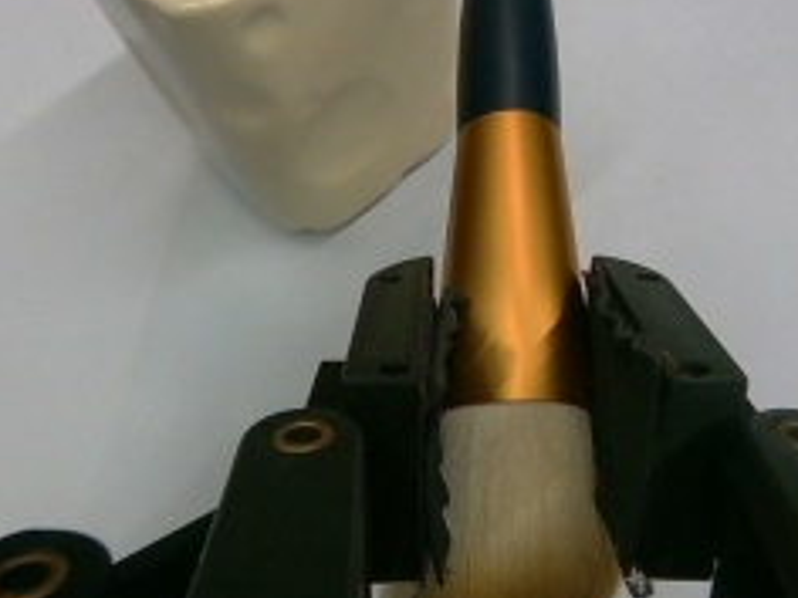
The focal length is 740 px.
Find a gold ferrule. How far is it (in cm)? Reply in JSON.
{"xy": [508, 258], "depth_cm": 9.9}
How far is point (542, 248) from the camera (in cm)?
10.1
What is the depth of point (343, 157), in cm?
21.5
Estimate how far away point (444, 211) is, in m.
0.25
